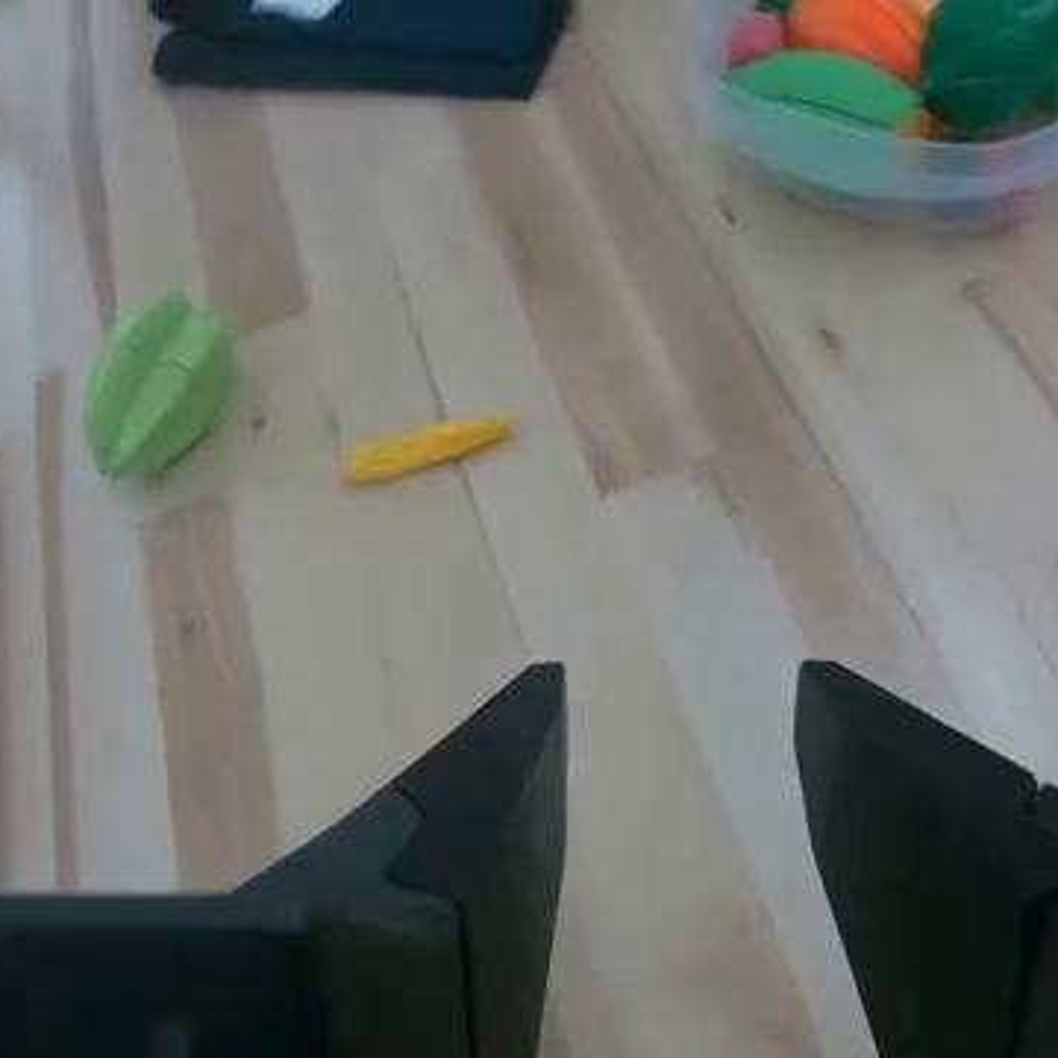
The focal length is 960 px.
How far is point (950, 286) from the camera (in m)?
0.362
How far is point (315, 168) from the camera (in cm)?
46.5
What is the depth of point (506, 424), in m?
0.367
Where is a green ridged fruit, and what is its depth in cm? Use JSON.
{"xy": [168, 365], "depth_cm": 37.9}
